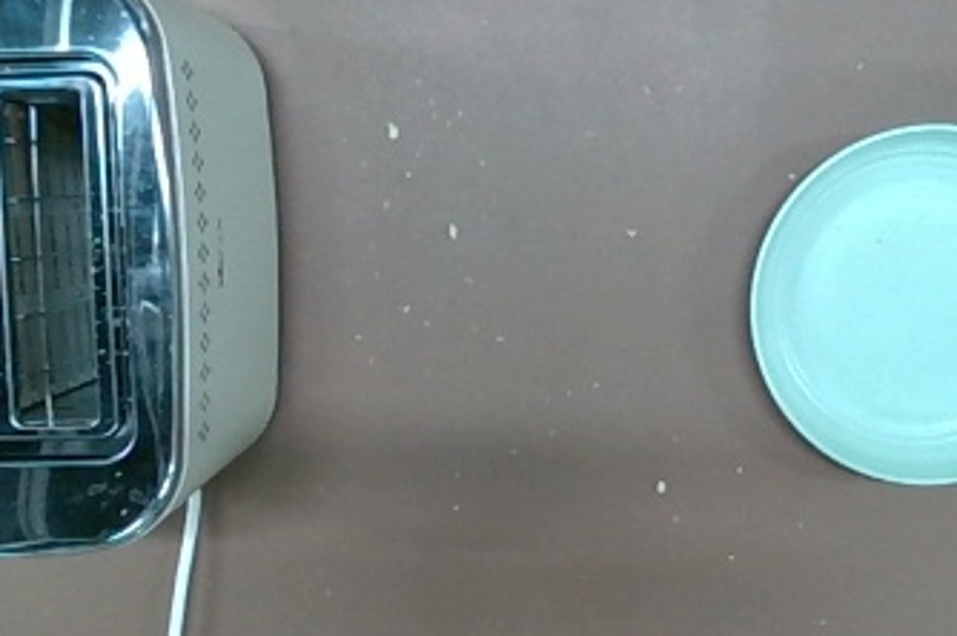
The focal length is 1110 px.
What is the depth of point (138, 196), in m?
0.447
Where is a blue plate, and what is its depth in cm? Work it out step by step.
Pixel: (935, 299)
Edge pixels: (932, 127), (932, 482)
Span in pixels = 482 - 127 = 355 px
Actual span ≈ 19.8 cm
Distance = focal length · actual span / span in pixels = 1110 · 19.8 / 355 = 61.9 cm
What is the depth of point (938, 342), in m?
0.624
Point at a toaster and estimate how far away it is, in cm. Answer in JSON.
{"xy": [101, 107], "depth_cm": 44.4}
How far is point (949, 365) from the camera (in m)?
0.624
